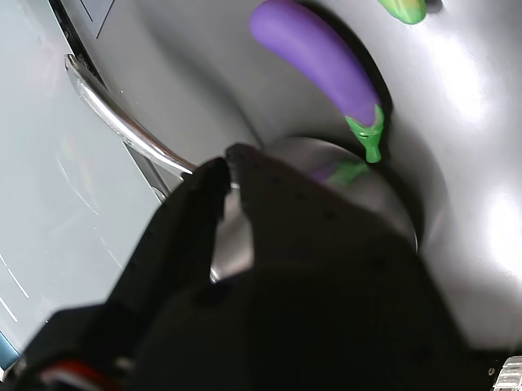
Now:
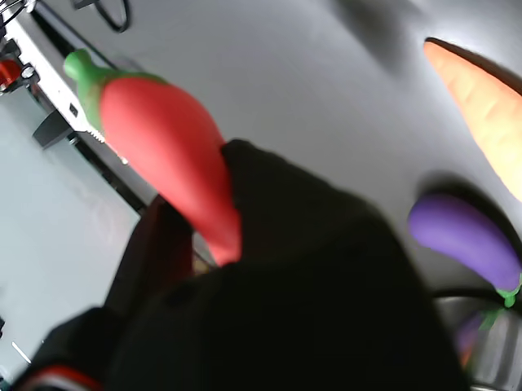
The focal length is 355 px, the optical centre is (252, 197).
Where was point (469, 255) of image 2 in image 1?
[302, 53]
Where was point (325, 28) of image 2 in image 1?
out of view
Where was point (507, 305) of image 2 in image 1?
[369, 159]
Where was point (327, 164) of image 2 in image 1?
out of view
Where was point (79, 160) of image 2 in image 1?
[47, 11]
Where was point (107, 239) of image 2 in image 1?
[45, 76]
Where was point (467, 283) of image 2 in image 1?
[328, 127]
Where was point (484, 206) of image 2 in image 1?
[336, 23]
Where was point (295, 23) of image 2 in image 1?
out of view
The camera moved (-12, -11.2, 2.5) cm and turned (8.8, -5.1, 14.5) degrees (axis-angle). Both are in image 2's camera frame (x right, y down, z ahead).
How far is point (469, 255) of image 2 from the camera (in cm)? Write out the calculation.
Same point in image 1: (302, 53)
Lens distortion: too large to triangulate
Depth ≈ 20.5 cm
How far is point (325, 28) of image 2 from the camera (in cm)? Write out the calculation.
Same point in image 1: out of view, so can't triangulate
Depth ≈ 20.2 cm
